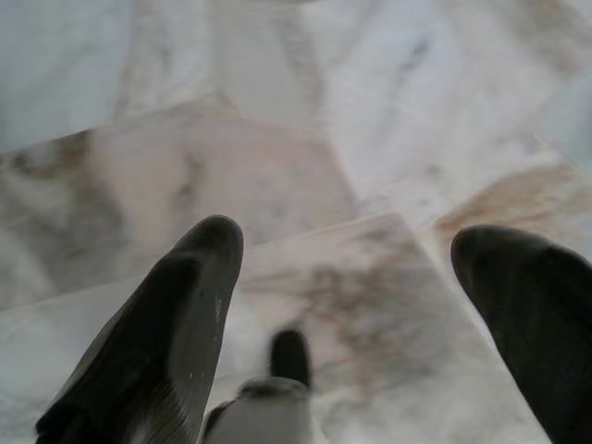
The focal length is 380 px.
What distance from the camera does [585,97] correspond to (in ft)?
2.54

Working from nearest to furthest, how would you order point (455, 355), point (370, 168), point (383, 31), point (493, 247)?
point (493, 247) < point (455, 355) < point (370, 168) < point (383, 31)

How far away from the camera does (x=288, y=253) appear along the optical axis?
2.198 ft

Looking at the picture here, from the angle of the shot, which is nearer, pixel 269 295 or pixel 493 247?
pixel 493 247

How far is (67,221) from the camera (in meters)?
0.78

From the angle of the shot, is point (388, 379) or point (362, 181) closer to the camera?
point (388, 379)

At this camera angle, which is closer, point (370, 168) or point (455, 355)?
point (455, 355)

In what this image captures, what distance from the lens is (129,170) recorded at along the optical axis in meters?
0.78

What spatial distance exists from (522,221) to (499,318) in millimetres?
668

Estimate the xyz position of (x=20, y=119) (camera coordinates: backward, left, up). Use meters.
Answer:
(-0.813, 0.610, 0.226)

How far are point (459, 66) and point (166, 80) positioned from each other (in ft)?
2.05

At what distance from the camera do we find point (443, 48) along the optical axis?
79.5 centimetres

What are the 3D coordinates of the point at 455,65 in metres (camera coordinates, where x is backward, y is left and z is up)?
(-0.788, -0.337, 0.335)

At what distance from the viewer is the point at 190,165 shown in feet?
2.47

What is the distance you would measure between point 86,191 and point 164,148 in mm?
191

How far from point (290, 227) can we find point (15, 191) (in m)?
0.61

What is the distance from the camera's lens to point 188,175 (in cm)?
75.0

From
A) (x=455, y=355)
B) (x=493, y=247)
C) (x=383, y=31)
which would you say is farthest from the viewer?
(x=383, y=31)

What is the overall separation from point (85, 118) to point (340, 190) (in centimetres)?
57.5

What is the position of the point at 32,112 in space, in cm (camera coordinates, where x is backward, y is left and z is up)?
(-81.2, 58.3, 24.3)

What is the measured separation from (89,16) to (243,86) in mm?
400

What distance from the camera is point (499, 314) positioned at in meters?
0.08

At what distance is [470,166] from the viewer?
0.69 metres
